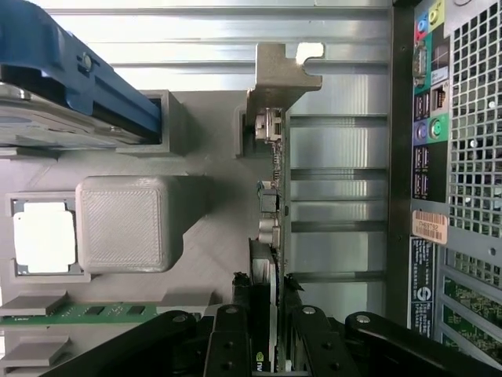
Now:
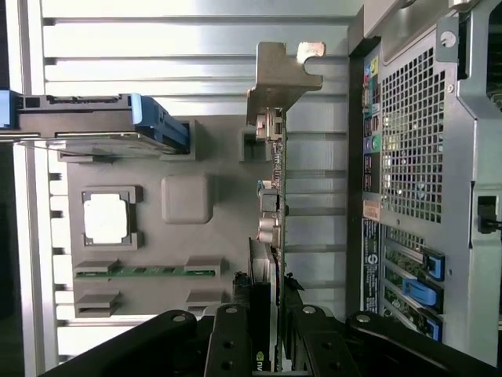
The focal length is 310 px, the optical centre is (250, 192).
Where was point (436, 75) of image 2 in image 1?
out of view
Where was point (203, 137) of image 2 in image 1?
[185, 122]
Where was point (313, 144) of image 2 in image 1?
[336, 132]
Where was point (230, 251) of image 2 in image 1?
[224, 281]
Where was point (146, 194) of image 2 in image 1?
hidden
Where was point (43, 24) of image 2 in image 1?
out of view
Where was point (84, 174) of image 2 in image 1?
[16, 175]
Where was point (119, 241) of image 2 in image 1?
[65, 269]
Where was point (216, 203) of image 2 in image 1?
[204, 215]
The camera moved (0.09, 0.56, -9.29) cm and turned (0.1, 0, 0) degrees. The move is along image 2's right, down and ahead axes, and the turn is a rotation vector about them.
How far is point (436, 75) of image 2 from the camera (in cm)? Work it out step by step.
Match in image 1: out of view, so can't triangulate
Depth by eye: about 19.0 cm
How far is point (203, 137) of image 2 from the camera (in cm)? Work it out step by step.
Match in image 1: (185, 122)
Lens distortion: small
With the camera's turn undone = (185, 122) rotated by (-0.1, 0, 0) degrees = (185, 123)
Parallax in x = 185 - 203 = -18 px
Pixels from centre = 185 - 250 = -65 px
Depth = (focal length * move right - pixels from centre * move ahead) / parallax = (310 * 0.09 - (-65) * (-9.29)) / (-18) = (27.9 - 603.85) / (-18) = -575.95 / (-18) = 32.0 cm
